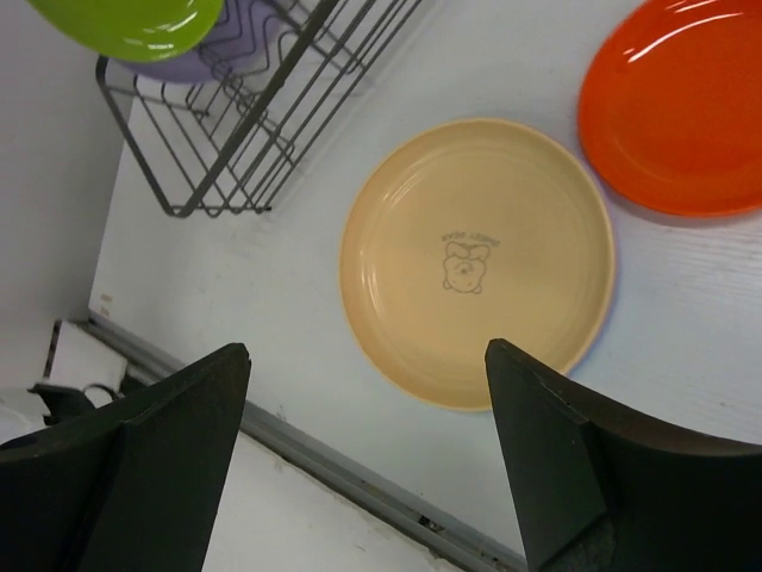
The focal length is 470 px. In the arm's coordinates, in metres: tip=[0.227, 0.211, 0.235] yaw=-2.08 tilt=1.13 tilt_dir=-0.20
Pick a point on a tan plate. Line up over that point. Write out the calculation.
Tan plate: at (478, 241)
Going straight down, the gripper lands at: (546, 358)
Gap right in the picture ≈ -0.036 m
Gap up in the picture ≈ 0.083 m
Picture right, in the arm's axes = (cos(yaw), sin(yaw)) = (cos(-2.08), sin(-2.08)) = (-0.487, -0.873)
Picture up, in the arm's axes = (-sin(yaw), cos(yaw)) = (0.873, -0.487)
Move = gap right · picture right + gap up · picture up = -0.036 · (-0.487, -0.873) + 0.083 · (0.873, -0.487) = (0.090, -0.009) m
New position = tip + move = (0.227, 0.211) + (0.090, -0.009) = (0.317, 0.202) m
Length of the move = √(0.090² + (-0.009)²) = 0.090 m
Lined up already (within 0.02 m)? 0.090 ≥ 0.02, so no
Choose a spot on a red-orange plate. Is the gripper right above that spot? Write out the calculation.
Red-orange plate: at (670, 100)
Going straight down, the gripper lands at: (546, 358)
Gap right in the picture ≈ 0.091 m
Gap up in the picture ≈ 0.155 m
Picture right, in the arm's axes = (cos(yaw), sin(yaw)) = (cos(-2.08), sin(-2.08)) = (-0.487, -0.873)
Picture up, in the arm's axes = (-sin(yaw), cos(yaw)) = (0.873, -0.487)
Move = gap right · picture right + gap up · picture up = 0.091 · (-0.487, -0.873) + 0.155 · (0.873, -0.487) = (0.091, -0.155) m
New position = tip + move = (0.227, 0.211) + (0.091, -0.155) = (0.318, 0.056) m
Length of the move = √(0.091² + (-0.155)²) = 0.180 m
Lined up (within 0.02 m)? 0.180 ≥ 0.02, so no
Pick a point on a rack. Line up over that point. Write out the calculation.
Rack: at (236, 134)
Going straight down, the gripper lands at: (546, 358)
Gap right in the picture ≈ -0.190 m
Gap up in the picture ≈ 0.171 m
Picture right, in the arm's axes = (cos(yaw), sin(yaw)) = (cos(-2.08), sin(-2.08)) = (-0.487, -0.873)
Picture up, in the arm's axes = (-sin(yaw), cos(yaw)) = (0.873, -0.487)
Move = gap right · picture right + gap up · picture up = -0.190 · (-0.487, -0.873) + 0.171 · (0.873, -0.487) = (0.242, 0.083) m
New position = tip + move = (0.227, 0.211) + (0.242, 0.083) = (0.469, 0.294) m
Length of the move = √(0.242² + 0.083²) = 0.256 m
Lined up already (within 0.02 m)? 0.256 ≥ 0.02, so no
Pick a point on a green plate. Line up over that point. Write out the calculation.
Green plate: at (136, 30)
Going straight down, the gripper lands at: (546, 358)
Gap right in the picture ≈ -0.270 m
Gap up in the picture ≈ 0.270 m
Picture right, in the arm's axes = (cos(yaw), sin(yaw)) = (cos(-2.08), sin(-2.08)) = (-0.487, -0.873)
Picture up, in the arm's axes = (-sin(yaw), cos(yaw)) = (0.873, -0.487)
Move = gap right · picture right + gap up · picture up = -0.270 · (-0.487, -0.873) + 0.270 · (0.873, -0.487) = (0.367, 0.104) m
New position = tip + move = (0.227, 0.211) + (0.367, 0.104) = (0.594, 0.315) m
Length of the move = √(0.367² + 0.104²) = 0.381 m
Lined up already (within 0.02 m)? 0.381 ≥ 0.02, so no
